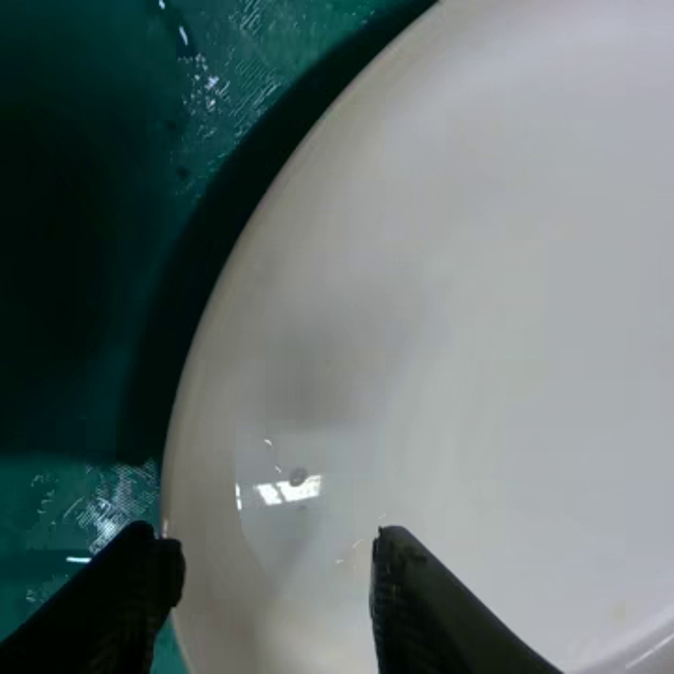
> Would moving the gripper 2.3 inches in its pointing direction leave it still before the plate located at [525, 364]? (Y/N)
N
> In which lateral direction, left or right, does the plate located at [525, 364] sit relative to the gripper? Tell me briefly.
Relative to the end effector, the plate located at [525, 364] falls on the right.
